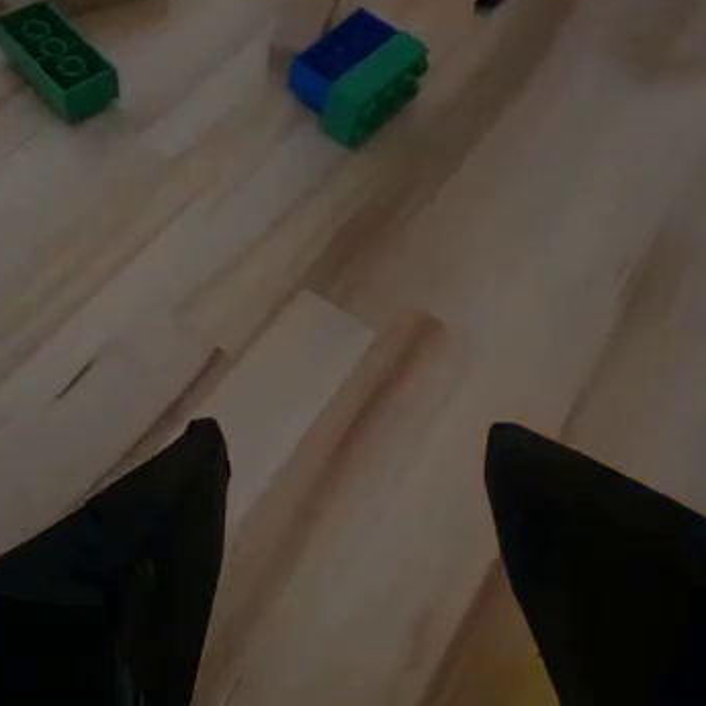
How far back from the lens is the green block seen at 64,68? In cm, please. around 33.1 cm
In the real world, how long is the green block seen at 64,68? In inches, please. around 2.7 in
